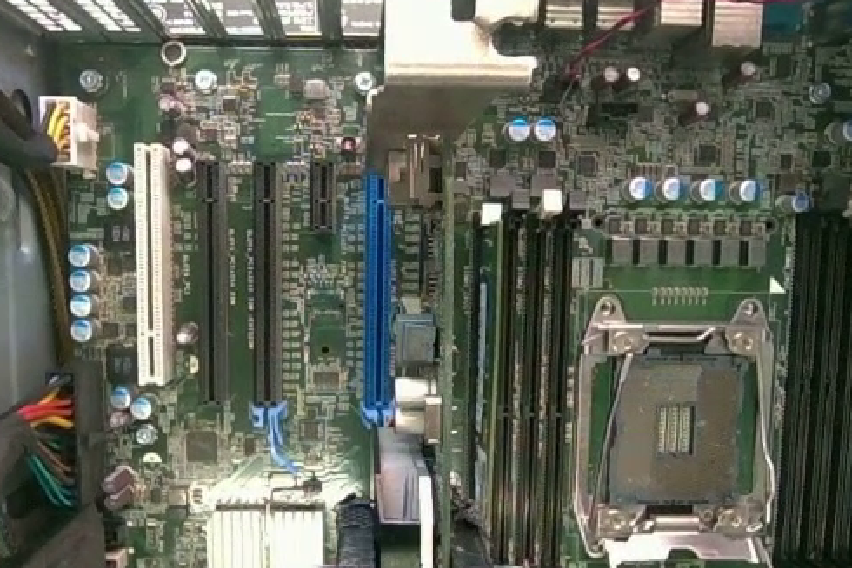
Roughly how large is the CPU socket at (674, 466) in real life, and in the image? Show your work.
Real span ≈ 8.6 cm
Edges: (674, 323), (674, 549)
Span in the image = 549 - 323 = 226 px
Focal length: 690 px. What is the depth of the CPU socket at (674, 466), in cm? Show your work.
Depth = focal length × real span / span in the image = 690 × 8.6 / 226 = 26.3 cm
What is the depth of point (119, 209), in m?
0.245
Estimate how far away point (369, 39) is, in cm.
24.4
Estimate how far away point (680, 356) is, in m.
0.261
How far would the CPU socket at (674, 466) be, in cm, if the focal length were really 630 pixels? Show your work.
Depth = focal length × real span / span in the image = 630 × 8.6 / 226 = 24.0 cm
